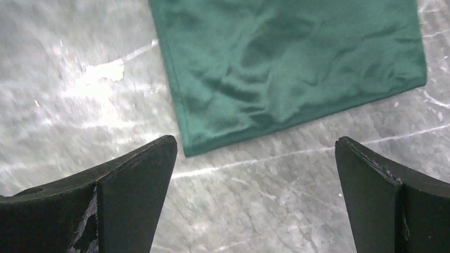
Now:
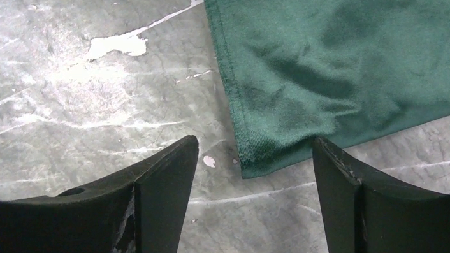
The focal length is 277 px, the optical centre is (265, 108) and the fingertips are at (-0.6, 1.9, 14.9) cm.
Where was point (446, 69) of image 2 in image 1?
[332, 80]
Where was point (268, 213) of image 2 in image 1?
[211, 184]
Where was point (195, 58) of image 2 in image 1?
[156, 79]
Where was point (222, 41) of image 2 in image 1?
[171, 67]
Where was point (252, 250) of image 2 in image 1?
[201, 210]
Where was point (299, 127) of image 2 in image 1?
[223, 123]
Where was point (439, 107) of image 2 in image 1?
[327, 106]
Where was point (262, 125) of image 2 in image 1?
[198, 122]
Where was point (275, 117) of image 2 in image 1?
[206, 117]
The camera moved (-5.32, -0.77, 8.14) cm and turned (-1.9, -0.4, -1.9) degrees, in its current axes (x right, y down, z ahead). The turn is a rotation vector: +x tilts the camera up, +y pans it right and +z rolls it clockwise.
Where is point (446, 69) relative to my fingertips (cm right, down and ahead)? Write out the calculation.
In image 1: (332, 80)
Lens distortion: small
Without the rotation = (332, 80) rotated by (1.9, 0.4, 1.9) degrees = (335, 73)
Parallax in x = 335 - 446 = -111 px
Pixels from centre = 335 - 265 = 70 px
Depth = (focal length * move right - pixels from centre * move ahead) / parallax = (277 * (-5.32) - 70 * 8.14) / (-111) = (-1473.64 - 569.8) / (-111) = -2043.44 / (-111) = 18.4 cm
Right of the camera = (x - centre x) * depth / focal length = (446 - 265) * 18.4 / 277 = 12.0 cm
Down from the camera = (y - centre y) * depth / focal length = (69 - 108) * 18.4 / 277 = -2.6 cm
Offset = (right, down, depth) - fingertips = (12.0, -2.6, 18.4) - (-0.6, 1.9, 14.9) = (12.6, -4.5, 3.5) cm
Is that point where the fingertips would close? no
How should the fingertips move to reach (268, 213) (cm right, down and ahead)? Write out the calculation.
In image 1: (211, 184)
Lens distortion: small
Without the rotation = (211, 184) rotated by (1.9, 0.4, 1.9) degrees = (211, 172)
Parallax in x = 211 - 268 = -57 px
Pixels from centre = 211 - 265 = -54 px
Depth = (focal length * move right - pixels from centre * move ahead) / parallax = (277 * (-5.32) - (-54) * 8.14) / (-57) = (-1473.64 - (-439.56)) / (-57) = -1034.08 / (-57) = 18.1 cm
Right of the camera = (x - centre x) * depth / focal length = (268 - 265) * 18.1 / 277 = 0.2 cm
Down from the camera = (y - centre y) * depth / focal length = (213 - 108) * 18.1 / 277 = 6.9 cm
Offset = (right, down, depth) - fingertips = (0.2, 6.9, 18.1) - (-0.6, 1.9, 14.9) = (0.8, 5.0, 3.2) cm
Is that point where the fingertips would close? no
